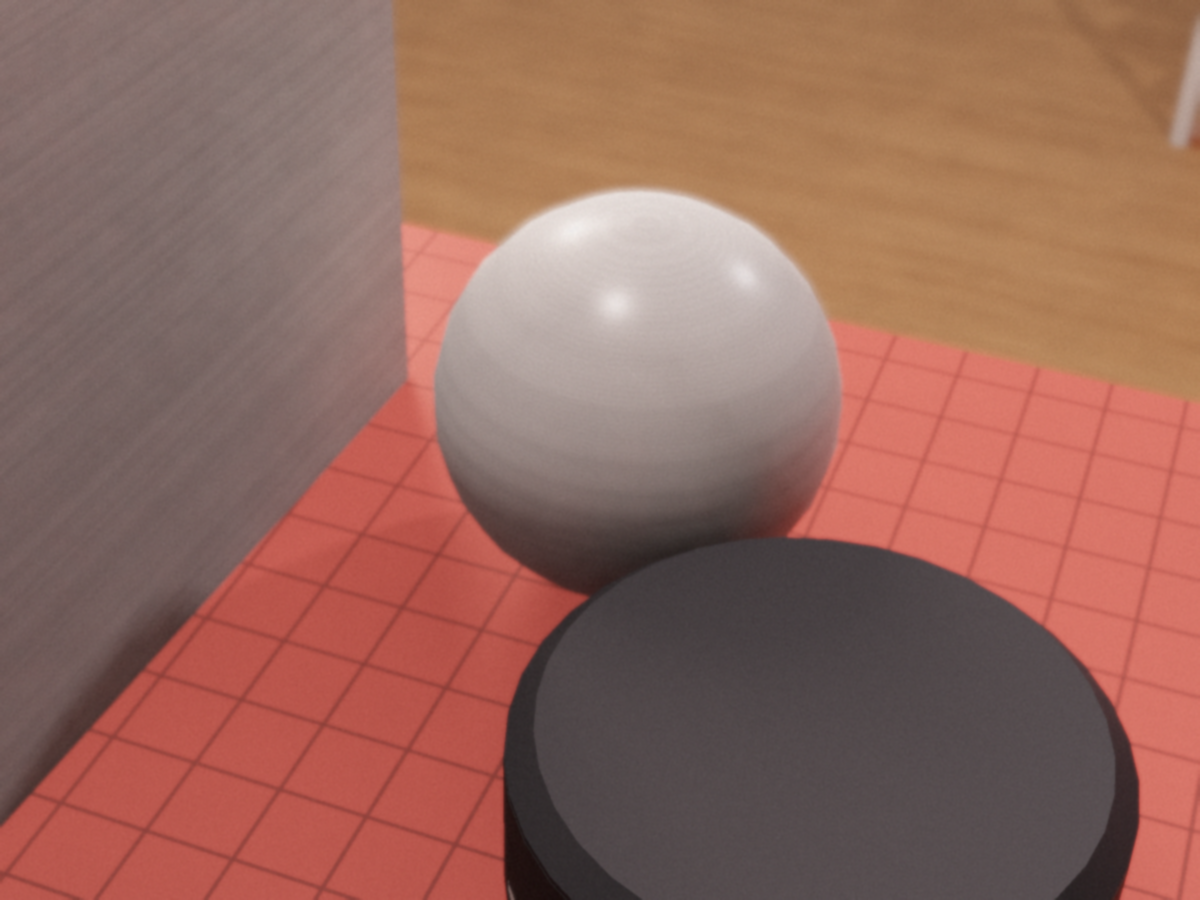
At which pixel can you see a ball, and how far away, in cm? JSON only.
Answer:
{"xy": [635, 388], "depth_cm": 28.6}

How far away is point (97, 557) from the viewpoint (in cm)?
29.2

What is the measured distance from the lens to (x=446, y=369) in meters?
0.30

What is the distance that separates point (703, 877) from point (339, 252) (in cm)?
14.3

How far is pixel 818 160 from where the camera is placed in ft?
6.60

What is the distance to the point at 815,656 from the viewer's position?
0.27 m

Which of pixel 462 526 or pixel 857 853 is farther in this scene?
pixel 462 526

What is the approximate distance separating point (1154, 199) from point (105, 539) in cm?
180.8

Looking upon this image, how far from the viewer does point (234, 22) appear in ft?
0.94

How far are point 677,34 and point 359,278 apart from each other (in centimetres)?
193.9

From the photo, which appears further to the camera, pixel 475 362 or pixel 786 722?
pixel 475 362

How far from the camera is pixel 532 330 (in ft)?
0.95

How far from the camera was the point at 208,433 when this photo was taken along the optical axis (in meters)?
0.31

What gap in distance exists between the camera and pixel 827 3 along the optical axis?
2303mm

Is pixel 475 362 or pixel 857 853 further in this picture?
pixel 475 362

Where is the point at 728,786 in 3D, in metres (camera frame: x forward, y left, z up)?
(0.251, -0.017, -0.043)

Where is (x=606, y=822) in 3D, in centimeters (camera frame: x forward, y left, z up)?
(24.6, -0.1, -4.7)

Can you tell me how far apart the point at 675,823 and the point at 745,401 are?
0.07 meters
